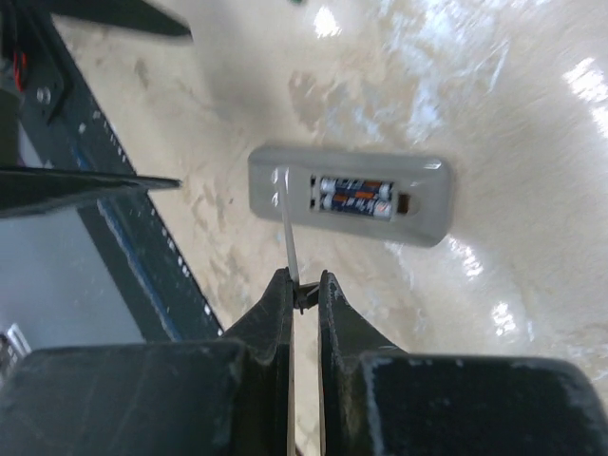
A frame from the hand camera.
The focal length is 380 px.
Which of the point at (341,94) or the point at (305,408) is the shorter distance from the camera? Answer in JSON.
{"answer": "point at (341,94)"}
Let me know how far beyond the point at (437,100) the point at (35,271) sits along the viewing direction. (Unit: cm) Answer in JSON.
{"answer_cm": 29.7}
Let me know the depth of the point at (574,119). (Unit: cm) Answer in JSON.
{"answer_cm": 16.9}
Estimate depth: the point at (207,243). (Unit: cm) Answer in JSON.
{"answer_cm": 31.7}
